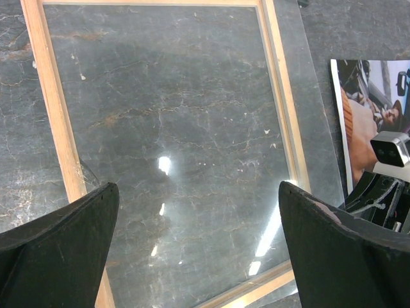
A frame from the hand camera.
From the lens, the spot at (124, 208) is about 328 mm away.
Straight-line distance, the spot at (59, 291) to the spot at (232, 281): 343 mm.
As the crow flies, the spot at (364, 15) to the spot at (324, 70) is 173 mm.
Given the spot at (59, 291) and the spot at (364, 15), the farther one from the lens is the spot at (364, 15).
